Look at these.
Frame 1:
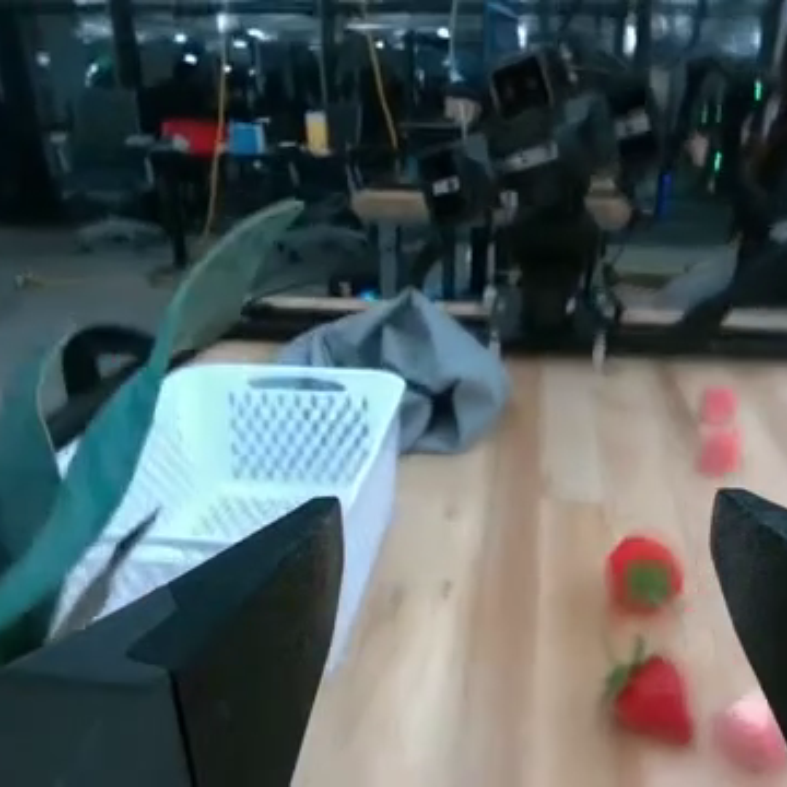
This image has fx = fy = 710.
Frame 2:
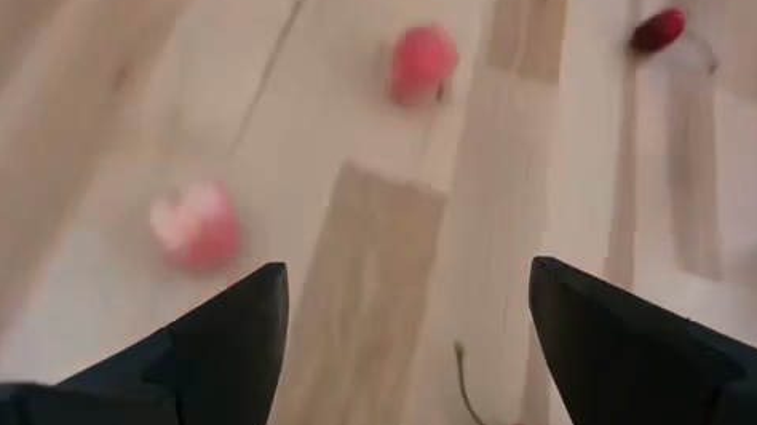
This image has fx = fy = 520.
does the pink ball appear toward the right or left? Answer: left
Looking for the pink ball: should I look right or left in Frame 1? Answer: right
